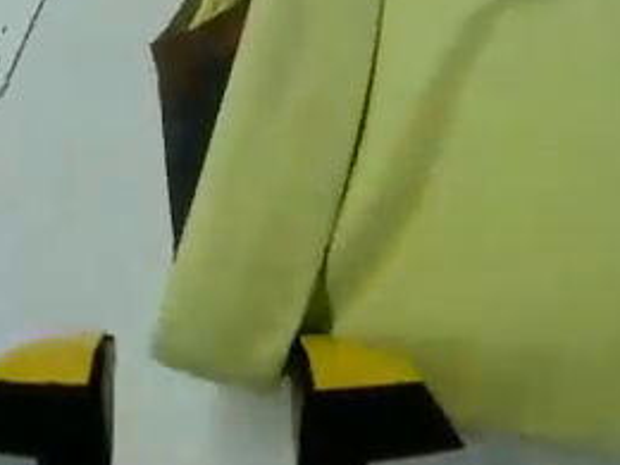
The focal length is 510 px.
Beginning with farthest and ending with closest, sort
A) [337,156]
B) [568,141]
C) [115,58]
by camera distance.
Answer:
[115,58] > [337,156] > [568,141]

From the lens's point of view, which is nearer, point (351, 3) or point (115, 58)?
point (351, 3)

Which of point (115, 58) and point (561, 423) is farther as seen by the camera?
point (115, 58)

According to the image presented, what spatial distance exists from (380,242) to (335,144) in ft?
0.10

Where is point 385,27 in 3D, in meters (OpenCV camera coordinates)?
(0.026, -0.063, 0.150)

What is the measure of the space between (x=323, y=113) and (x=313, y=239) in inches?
1.41

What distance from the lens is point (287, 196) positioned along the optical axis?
13.6cm

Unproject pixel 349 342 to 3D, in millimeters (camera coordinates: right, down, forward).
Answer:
(11, 29, 129)

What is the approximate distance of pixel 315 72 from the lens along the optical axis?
141mm

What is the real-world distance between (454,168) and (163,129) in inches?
4.41

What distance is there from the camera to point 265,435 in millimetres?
141

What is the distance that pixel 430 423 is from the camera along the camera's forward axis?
83 millimetres

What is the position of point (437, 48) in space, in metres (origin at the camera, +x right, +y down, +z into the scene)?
(0.040, -0.053, 0.142)

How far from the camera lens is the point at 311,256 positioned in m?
0.14

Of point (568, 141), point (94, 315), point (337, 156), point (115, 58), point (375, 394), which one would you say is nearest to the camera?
point (375, 394)

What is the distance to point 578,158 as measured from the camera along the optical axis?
0.382 feet

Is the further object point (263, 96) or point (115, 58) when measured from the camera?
point (115, 58)

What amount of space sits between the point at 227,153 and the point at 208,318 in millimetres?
45

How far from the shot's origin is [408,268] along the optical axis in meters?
0.13

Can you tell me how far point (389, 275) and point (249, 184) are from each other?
0.148 ft

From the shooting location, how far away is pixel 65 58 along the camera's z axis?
25.1 cm

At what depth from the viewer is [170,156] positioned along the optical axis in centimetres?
18.0

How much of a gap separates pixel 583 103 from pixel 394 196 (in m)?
0.06
